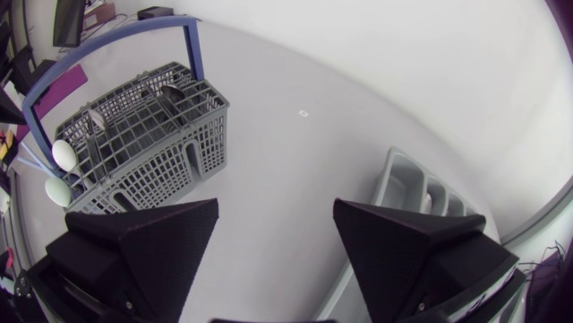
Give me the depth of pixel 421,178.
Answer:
296 millimeters
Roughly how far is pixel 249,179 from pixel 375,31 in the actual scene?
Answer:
514 millimeters
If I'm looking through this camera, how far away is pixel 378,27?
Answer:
438 millimeters
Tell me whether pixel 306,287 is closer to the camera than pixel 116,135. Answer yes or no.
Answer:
No
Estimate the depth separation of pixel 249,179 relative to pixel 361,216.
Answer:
224 millimeters
